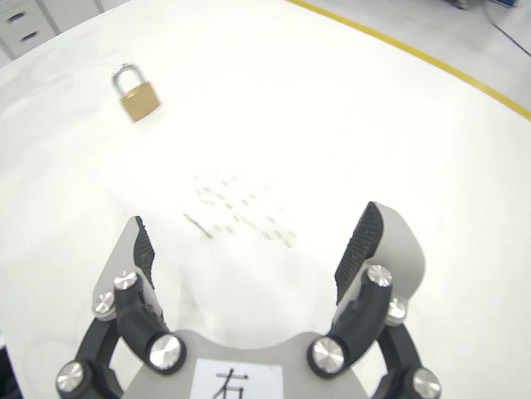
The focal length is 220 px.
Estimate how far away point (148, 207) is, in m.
0.22
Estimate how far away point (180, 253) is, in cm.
19.9
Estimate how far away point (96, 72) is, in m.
0.35
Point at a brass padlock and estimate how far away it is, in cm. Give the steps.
Location: (141, 100)
Opposite edges: (121, 98), (147, 81)
Size in pixels = sqrt((147 - 121)**2 + (98 - 81)**2) = 31 px
Actual size ~ 3.8 cm
Distance from the camera = focal length * actual size / size in pixels = 220 * 3.8 / 31 = 27.0 cm
